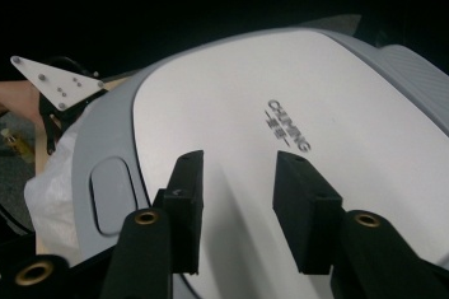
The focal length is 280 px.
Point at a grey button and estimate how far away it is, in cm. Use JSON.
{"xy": [110, 204], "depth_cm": 12.9}
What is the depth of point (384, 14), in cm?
135.5
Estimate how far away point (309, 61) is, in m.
0.172
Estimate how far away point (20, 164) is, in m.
1.214
